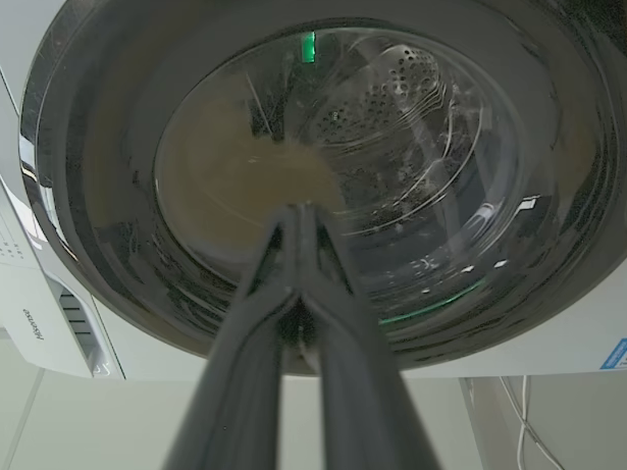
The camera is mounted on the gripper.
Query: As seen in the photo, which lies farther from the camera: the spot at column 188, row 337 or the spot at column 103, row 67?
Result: The spot at column 188, row 337.
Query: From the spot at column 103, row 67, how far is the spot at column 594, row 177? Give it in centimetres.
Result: Around 36.5 cm.
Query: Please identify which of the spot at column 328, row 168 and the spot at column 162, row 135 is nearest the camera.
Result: The spot at column 162, row 135.
